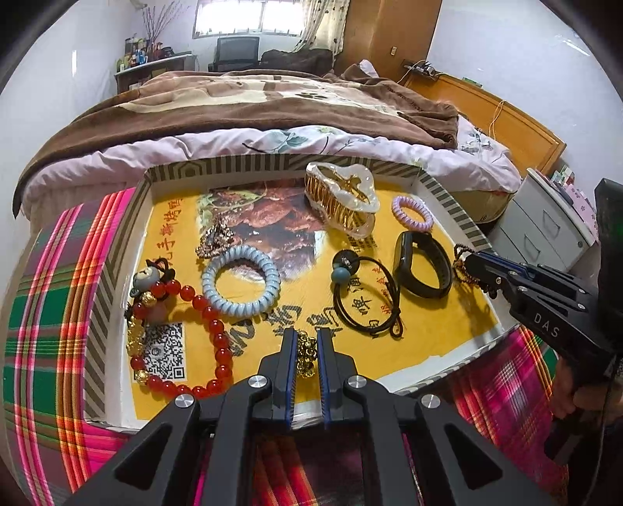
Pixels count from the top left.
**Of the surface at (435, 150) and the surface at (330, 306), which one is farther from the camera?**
the surface at (435, 150)

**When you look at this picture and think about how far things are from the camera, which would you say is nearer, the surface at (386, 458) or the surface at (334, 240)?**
the surface at (386, 458)

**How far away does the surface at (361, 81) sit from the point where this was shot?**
about 132.6cm

